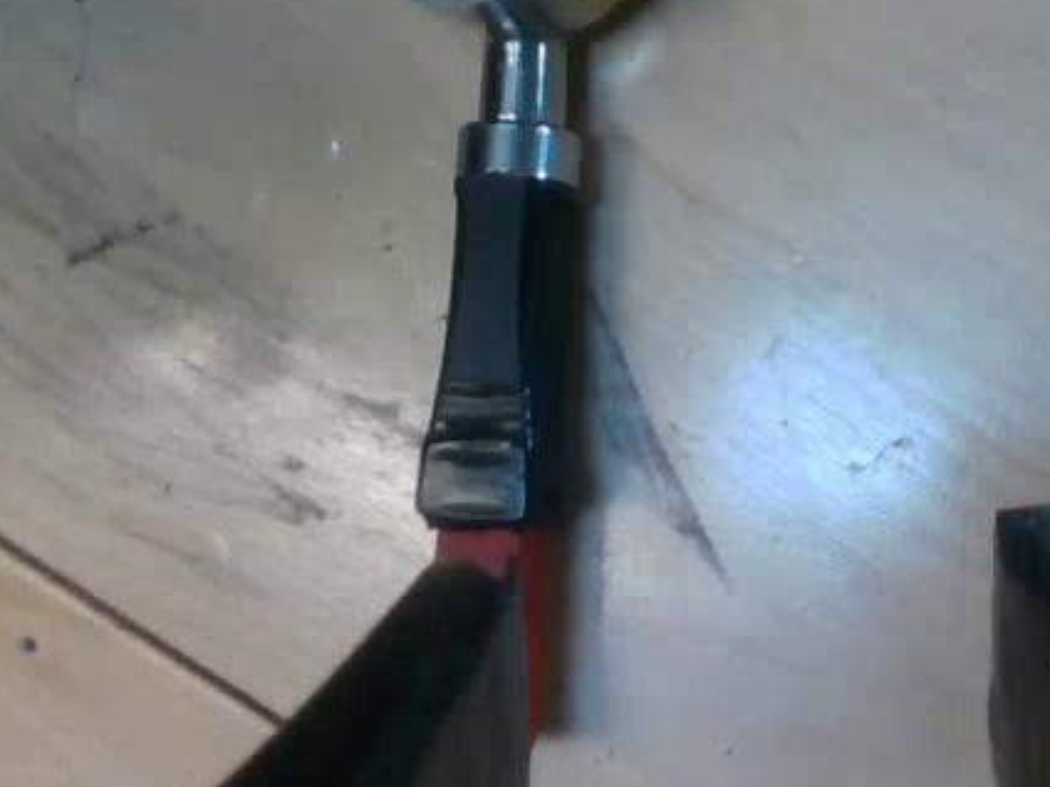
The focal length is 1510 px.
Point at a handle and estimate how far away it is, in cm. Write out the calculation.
Location: (498, 421)
Edge pixels: (485, 523), (520, 176)
Size in pixels = √((520 - 485)² + (523 - 176)²) = 349 px
Actual size ≈ 7.0 cm
Distance = focal length · actual size / size in pixels = 1510 · 7.0 / 349 = 30.3 cm
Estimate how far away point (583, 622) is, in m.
0.323
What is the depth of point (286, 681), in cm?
33.9
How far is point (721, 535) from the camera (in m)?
0.317
